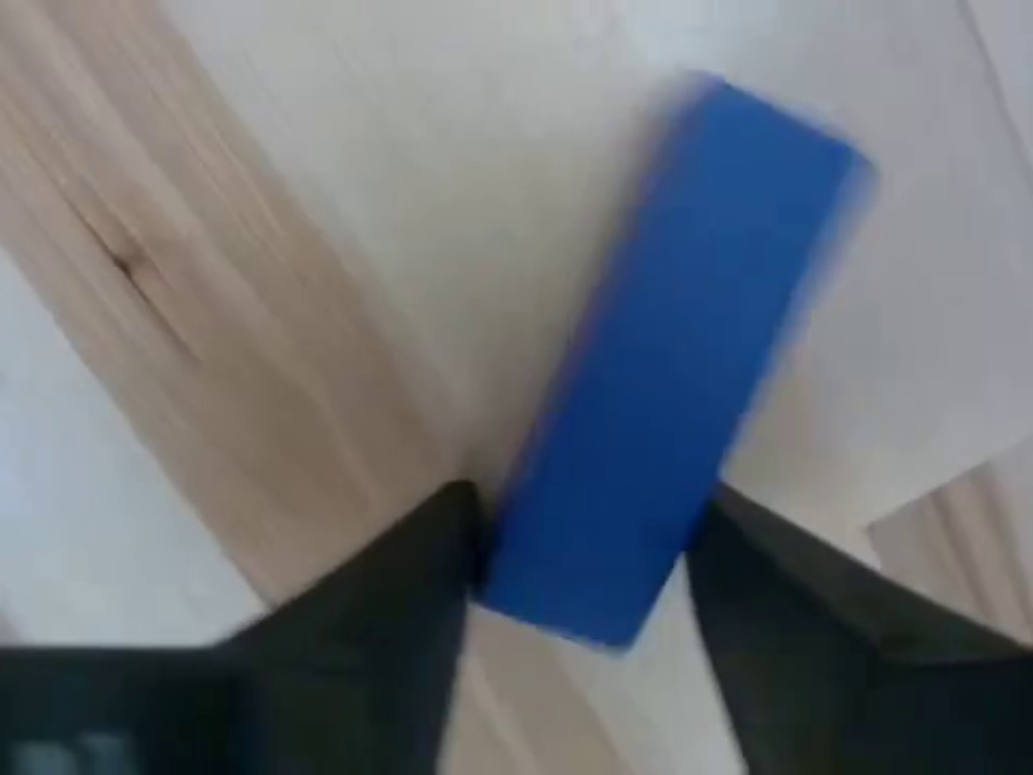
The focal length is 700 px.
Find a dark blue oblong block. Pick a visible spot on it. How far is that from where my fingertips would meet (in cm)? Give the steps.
Where the fingertips would meet: at (570, 509), depth: about 10.9 cm
Dark blue oblong block: at (752, 173), depth: about 8.3 cm
Forward = object depth - fingertip depth = 8.3 - 10.9 = -2.6 cm
Right of the fingertips: about 1.9 cm
Down from the fingertips: about -4.5 cm
Total distance = sqrt(forward^2 + right^2 + down^2) = sqrt((-2.6)^2 + 1.9^2 + (-4.5)^2) = 5.5 cm
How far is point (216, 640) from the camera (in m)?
0.107
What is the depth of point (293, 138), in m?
0.091
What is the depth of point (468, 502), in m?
0.096
